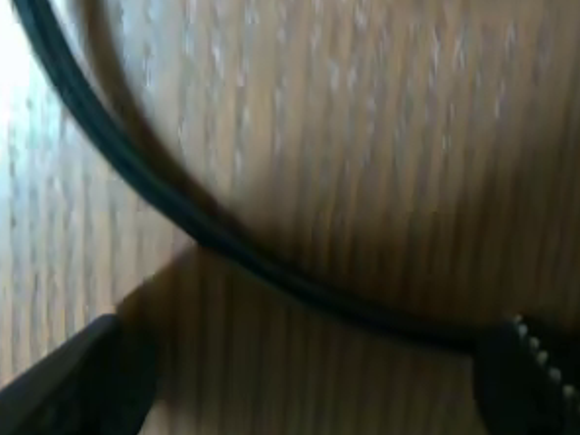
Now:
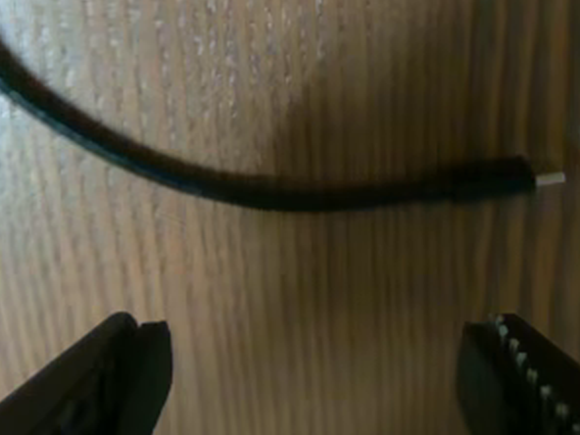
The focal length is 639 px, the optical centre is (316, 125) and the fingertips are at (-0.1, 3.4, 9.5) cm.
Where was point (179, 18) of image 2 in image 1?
[312, 31]
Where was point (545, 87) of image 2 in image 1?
out of view
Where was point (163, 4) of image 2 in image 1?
[294, 9]
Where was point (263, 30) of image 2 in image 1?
[426, 66]
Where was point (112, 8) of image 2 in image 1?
[223, 4]
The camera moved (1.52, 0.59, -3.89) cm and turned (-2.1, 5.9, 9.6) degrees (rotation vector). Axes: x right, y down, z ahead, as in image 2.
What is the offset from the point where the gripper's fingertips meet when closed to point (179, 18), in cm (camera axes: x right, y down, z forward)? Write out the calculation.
Same point in image 1: (312, 31)
Lens distortion: small
Corrected for the turn = (312, 31) rotated by (2.1, -5.9, -9.6) degrees = (228, 14)
Disparity in x = 228 - 179 = 49 px
Pixels from centre = 228 - 316 = -88 px
Depth = (focal length * move right - pixels from centre * move ahead) / disparity = (639 * 1.52 - (-88) * (-3.89)) / 49 = (971.28 - 342.32) / 49 = 628.96 / 49 = 12.8 cm
Right of the camera = (x - centre x) * depth / focal length = (179 - 316) * 12.8 / 639 = -2.7 cm
Down from the camera = (y - centre y) * depth / focal length = (18 - 125) * 12.8 / 639 = -2.1 cm
Offset = (right, down, depth) - fingertips = (-2.7, -2.1, 12.8) - (-0.1, 3.4, 9.5) = (-2.6, -5.5, 3.3) cm
Between the fingers? no
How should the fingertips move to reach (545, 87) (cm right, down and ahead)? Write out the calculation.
Same point in image 1: out of view, so can't triangulate
Depth ≈ 15.0 cm
Right of the camera = (x - centre x) * depth / focal length = (545 - 316) * 15.0 / 639 = 5.4 cm
Down from the camera = (y - centre y) * depth / focal length = (87 - 125) * 15.0 / 639 = -0.9 cm
Offset = (right, down, depth) - fingertips = (5.4, -0.9, 15.0) - (-0.1, 3.4, 9.5) = (5.5, -4.3, 5.5) cm
Between the fingers? no
